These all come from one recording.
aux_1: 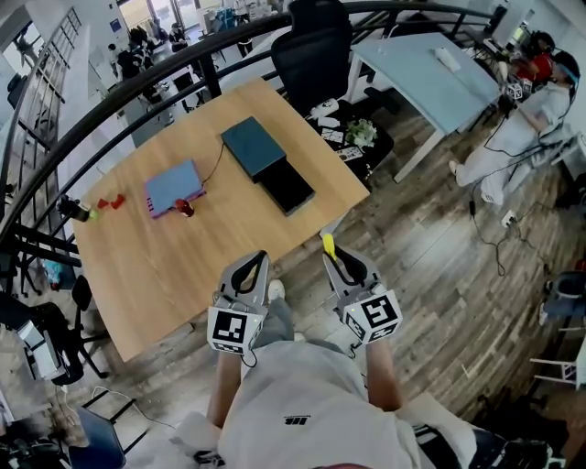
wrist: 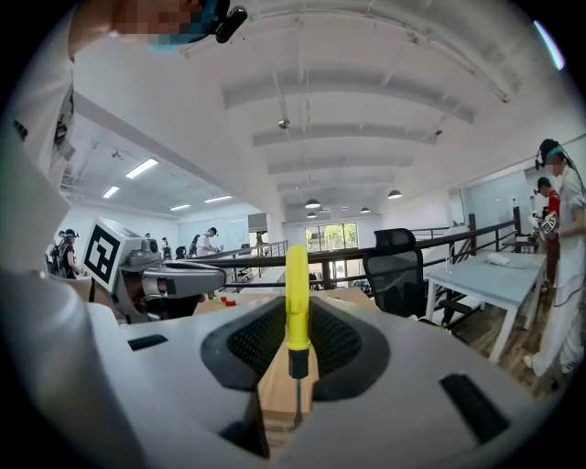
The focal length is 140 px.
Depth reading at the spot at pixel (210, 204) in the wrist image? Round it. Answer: The spot at pixel (210, 204) in the wrist image lies at roughly 5.2 metres from the camera.
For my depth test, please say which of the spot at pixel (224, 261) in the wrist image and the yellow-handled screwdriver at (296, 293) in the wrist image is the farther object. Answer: Between the spot at pixel (224, 261) in the wrist image and the yellow-handled screwdriver at (296, 293) in the wrist image, the object deeper in the scene is the spot at pixel (224, 261) in the wrist image.
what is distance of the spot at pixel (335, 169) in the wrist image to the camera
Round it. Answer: The camera is separated from the spot at pixel (335, 169) in the wrist image by 4.7 metres.
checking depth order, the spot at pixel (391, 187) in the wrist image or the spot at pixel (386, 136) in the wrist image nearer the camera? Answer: Comparing the spot at pixel (391, 187) in the wrist image with the spot at pixel (386, 136) in the wrist image, the nearer to the camera is the spot at pixel (386, 136) in the wrist image.
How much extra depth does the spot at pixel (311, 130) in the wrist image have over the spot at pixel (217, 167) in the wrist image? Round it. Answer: The front-to-back separation from the spot at pixel (217, 167) in the wrist image back to the spot at pixel (311, 130) in the wrist image is 1.0 metres.
